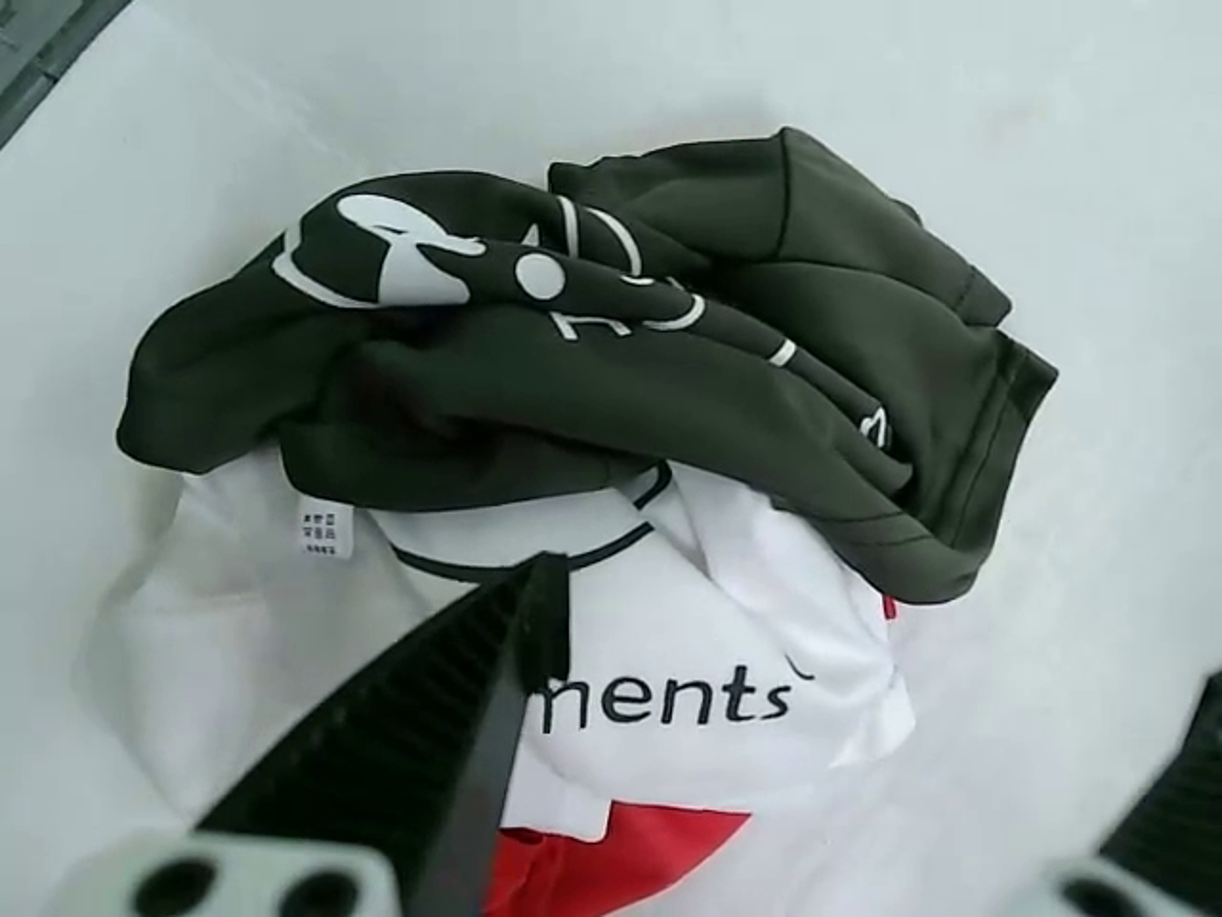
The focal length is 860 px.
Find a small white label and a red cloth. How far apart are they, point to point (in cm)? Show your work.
Small white label: at (325, 524), depth ≈ 19.2 cm
Red cloth: at (545, 874), depth ≈ 27.2 cm
Difference across the image ≈ 12.3 cm
Depth difference = 27.2 - 19.2 = 8.0 cm
Straight-line distance = sqrt(difference across the image^2 + depth difference^2) = sqrt(12.3^2 + 8.0^2) = 14.7 cm
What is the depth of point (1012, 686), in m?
0.285
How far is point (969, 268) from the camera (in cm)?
28.6
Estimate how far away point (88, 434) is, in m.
0.319
